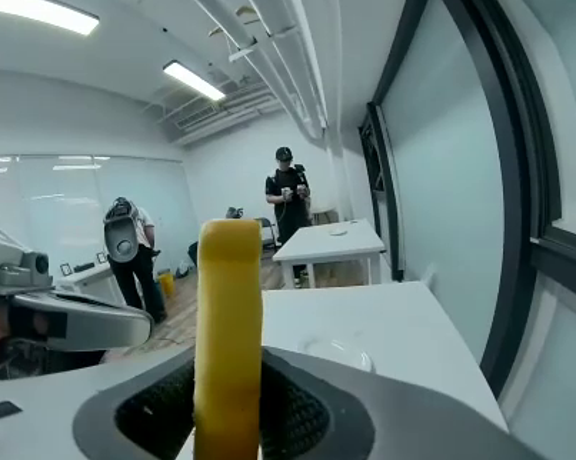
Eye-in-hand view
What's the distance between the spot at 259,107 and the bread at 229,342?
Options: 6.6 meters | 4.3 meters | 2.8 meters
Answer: 4.3 meters
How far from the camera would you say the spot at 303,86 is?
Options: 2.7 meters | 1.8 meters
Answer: 1.8 meters
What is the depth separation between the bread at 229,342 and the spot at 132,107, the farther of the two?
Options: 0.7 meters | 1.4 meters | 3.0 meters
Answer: 3.0 meters
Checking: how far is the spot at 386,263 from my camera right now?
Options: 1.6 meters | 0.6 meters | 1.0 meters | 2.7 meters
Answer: 2.7 meters
